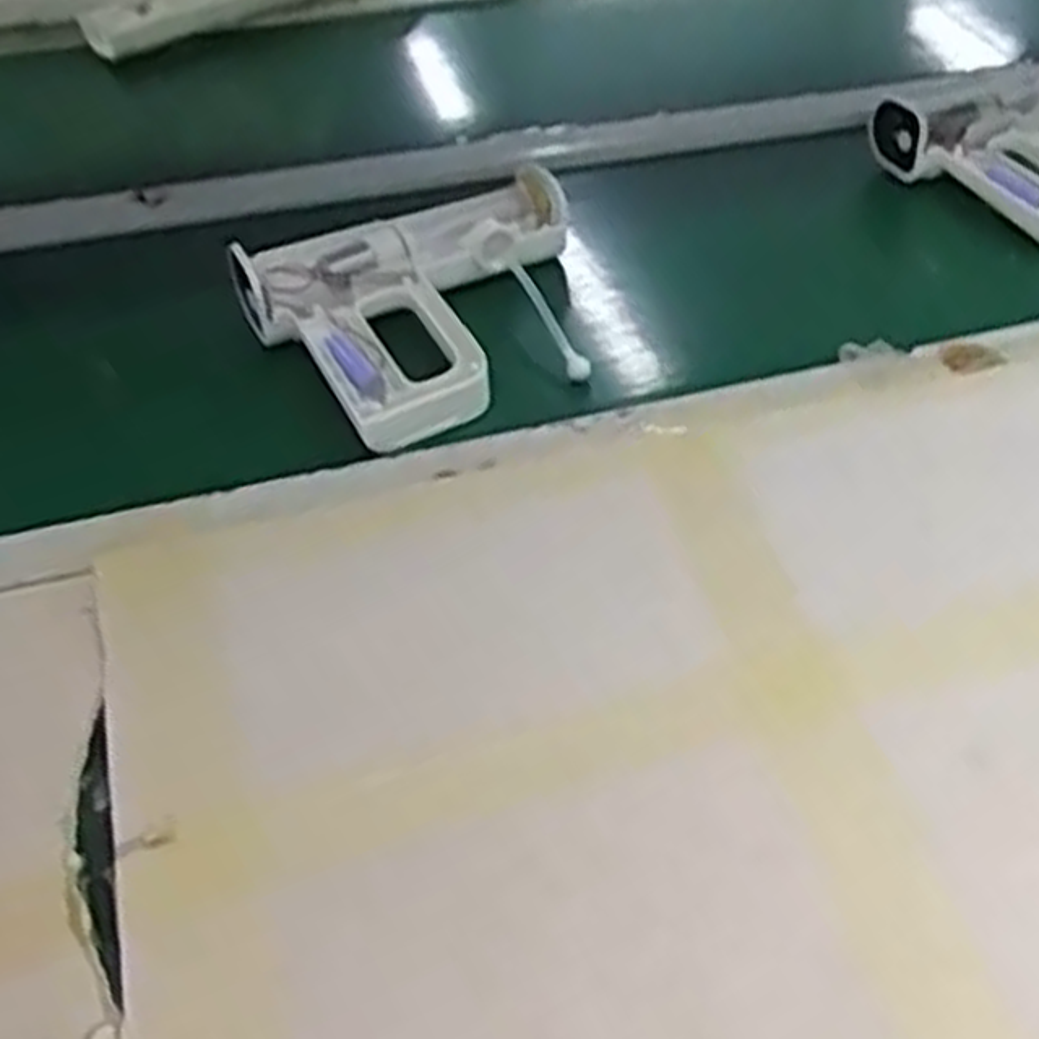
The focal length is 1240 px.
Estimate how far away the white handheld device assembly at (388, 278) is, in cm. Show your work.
Opposite edges: (236, 297), (569, 211)
Physical span ≈ 20.8 cm
Apparent span = √((569 - 236)² + (297 - 211)²) = 344 px
Depth = focal length · physical span / apparent span = 1240 · 20.8 / 344 = 75.0 cm
